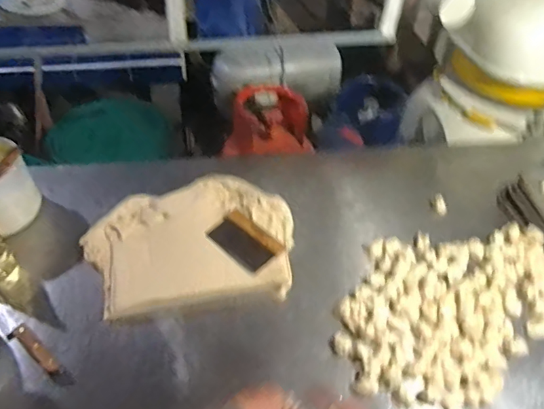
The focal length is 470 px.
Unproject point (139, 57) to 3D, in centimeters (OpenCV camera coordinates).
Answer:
(-50.1, -55.5, 179.1)

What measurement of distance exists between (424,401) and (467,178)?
68.7 cm

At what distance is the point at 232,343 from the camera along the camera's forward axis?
874 millimetres

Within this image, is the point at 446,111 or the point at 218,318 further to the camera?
the point at 446,111

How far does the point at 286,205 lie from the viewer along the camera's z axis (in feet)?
3.486

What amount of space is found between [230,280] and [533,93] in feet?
3.491

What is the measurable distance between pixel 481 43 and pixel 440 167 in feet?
1.414

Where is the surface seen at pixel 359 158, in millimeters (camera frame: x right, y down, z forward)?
(237, -125, 1291)

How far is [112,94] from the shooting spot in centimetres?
191.3

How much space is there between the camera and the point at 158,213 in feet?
3.407

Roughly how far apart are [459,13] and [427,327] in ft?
2.905

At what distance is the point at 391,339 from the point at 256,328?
0.251m

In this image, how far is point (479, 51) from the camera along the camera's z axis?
143.5 centimetres

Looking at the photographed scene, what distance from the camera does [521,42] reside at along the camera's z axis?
1.345 m

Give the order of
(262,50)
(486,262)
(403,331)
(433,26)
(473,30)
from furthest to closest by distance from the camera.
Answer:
(433,26)
(262,50)
(473,30)
(486,262)
(403,331)

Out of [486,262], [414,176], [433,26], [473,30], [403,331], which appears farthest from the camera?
[433,26]

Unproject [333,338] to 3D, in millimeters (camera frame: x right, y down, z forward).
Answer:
(114, 248, 878)

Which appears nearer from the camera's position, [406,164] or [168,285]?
[168,285]

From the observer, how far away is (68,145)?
1.759 metres

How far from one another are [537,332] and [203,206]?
71.5 cm

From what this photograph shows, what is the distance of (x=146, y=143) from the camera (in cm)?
183.8

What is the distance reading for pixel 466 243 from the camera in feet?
3.444

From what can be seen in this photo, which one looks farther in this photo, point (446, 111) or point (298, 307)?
point (446, 111)
